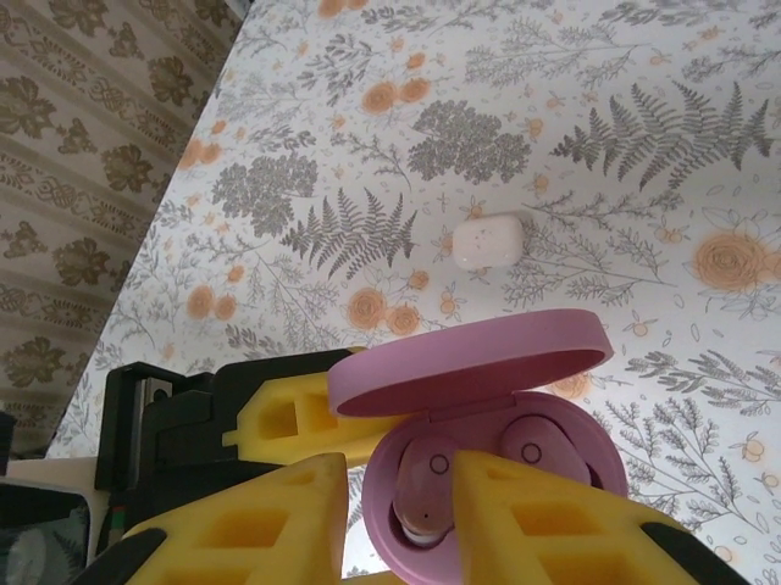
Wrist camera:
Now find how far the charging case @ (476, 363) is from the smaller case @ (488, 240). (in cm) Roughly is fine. 33
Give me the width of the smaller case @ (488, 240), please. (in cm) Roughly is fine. 6
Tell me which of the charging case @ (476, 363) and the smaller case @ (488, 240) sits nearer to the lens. charging case
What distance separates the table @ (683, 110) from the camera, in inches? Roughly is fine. 15
